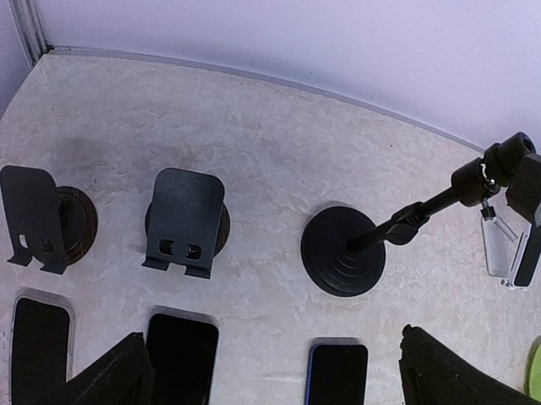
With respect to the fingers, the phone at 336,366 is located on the right.
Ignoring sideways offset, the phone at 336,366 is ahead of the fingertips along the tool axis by 118 millimetres.
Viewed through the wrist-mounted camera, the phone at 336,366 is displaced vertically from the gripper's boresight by 201 millimetres down.
